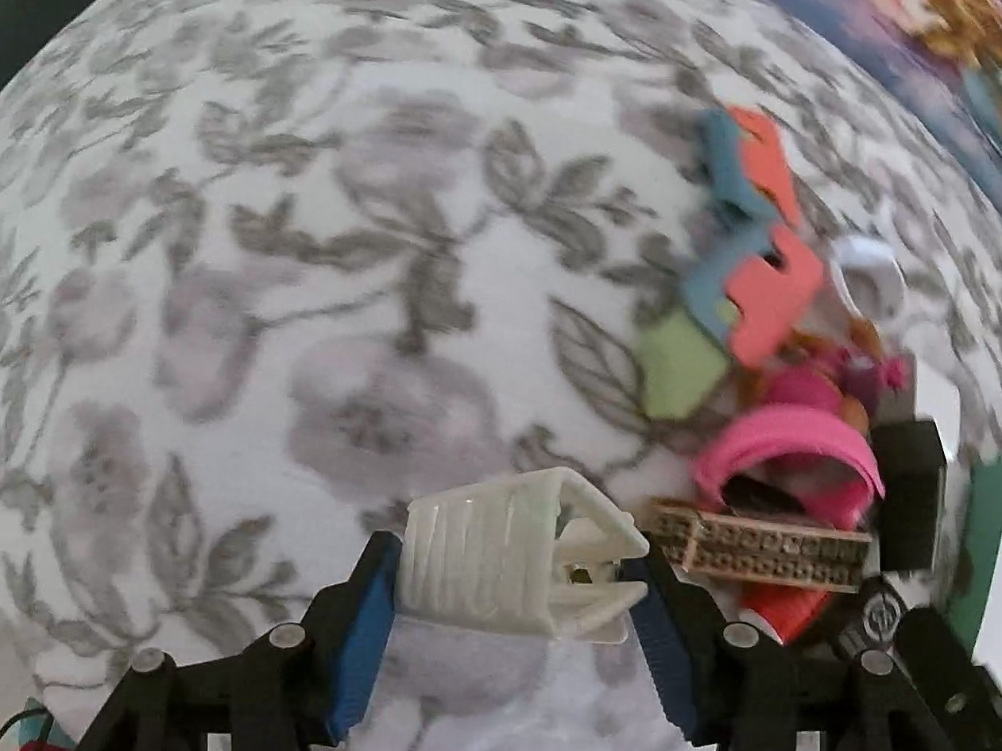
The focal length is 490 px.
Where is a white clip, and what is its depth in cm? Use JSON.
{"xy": [485, 561], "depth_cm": 8.9}
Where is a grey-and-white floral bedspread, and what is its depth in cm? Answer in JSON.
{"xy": [326, 228], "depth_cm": 17.1}
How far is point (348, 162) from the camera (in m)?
0.178
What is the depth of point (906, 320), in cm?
19.0
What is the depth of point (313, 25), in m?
0.198
